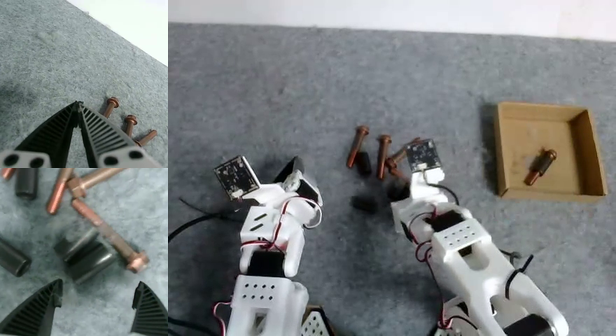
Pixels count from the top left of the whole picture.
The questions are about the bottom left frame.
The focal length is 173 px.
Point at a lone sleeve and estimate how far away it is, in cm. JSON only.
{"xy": [7, 257], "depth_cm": 13.4}
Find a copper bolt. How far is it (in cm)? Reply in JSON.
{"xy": [110, 236], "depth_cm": 13.8}
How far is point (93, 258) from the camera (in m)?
0.127
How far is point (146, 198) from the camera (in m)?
0.140
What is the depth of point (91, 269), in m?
0.127
